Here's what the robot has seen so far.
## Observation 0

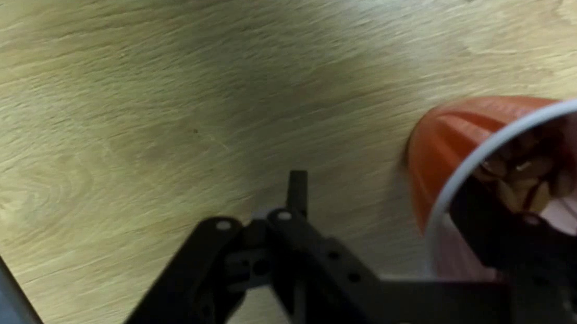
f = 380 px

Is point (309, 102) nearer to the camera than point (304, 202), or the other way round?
point (304, 202)

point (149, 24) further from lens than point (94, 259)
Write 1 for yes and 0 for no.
0

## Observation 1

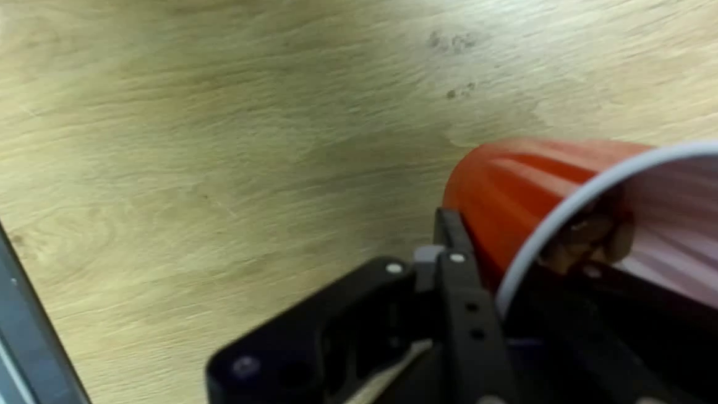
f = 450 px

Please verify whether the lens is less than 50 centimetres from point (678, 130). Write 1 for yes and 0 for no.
1

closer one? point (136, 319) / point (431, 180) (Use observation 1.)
point (431, 180)

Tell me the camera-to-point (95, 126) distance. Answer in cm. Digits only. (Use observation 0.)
24.3

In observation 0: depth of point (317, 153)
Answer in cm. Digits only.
23.6

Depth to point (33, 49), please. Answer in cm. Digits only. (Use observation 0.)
23.2

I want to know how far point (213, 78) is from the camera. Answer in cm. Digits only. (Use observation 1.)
28.4

